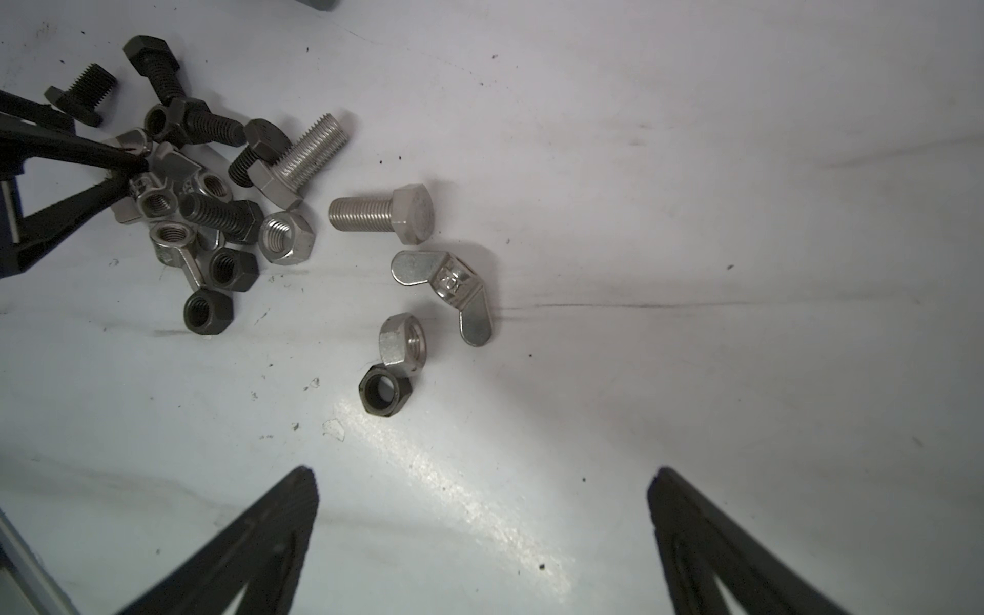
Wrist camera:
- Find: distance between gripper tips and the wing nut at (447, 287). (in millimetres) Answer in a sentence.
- From the end effector fingertips to the wing nut at (447, 287) it is 77 millimetres.
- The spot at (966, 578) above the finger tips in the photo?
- No.
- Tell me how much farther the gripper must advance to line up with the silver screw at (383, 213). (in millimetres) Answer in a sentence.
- For the fingertips to be even with the silver screw at (383, 213), the arm must advance 93 millimetres.
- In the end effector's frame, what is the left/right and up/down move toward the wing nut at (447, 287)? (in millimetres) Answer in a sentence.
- In the end effector's frame, pointing the fingers straight at the wing nut at (447, 287) calls for a shift of 13 millimetres left and 22 millimetres up.
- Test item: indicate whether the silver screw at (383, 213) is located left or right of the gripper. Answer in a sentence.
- Horizontally, the silver screw at (383, 213) is offset from the gripper to the left.
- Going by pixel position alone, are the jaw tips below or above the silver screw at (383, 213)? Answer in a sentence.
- The jaw tips appear below the silver screw at (383, 213) in the photo.
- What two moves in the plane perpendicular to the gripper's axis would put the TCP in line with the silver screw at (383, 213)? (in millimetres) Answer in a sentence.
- Aligning the claw with the silver screw at (383, 213) in the tool frame takes 42 millimetres left and 47 millimetres up.
